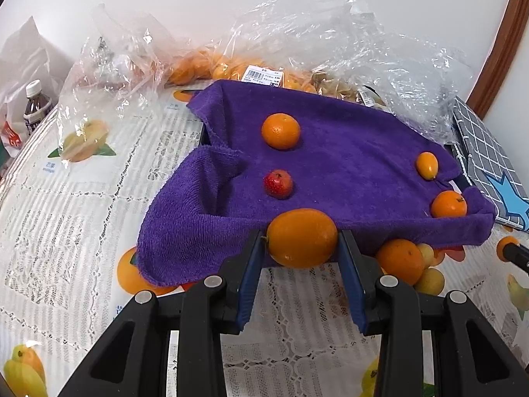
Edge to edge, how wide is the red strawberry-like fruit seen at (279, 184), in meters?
0.023 m

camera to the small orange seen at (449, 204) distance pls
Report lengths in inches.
8.5 in

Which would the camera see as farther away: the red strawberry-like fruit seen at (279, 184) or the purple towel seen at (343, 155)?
The purple towel

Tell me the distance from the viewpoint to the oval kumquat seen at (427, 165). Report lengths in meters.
0.285 m

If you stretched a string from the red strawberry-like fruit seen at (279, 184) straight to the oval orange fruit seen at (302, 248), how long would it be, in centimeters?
8.5 cm

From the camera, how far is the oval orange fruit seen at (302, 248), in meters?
0.108 m

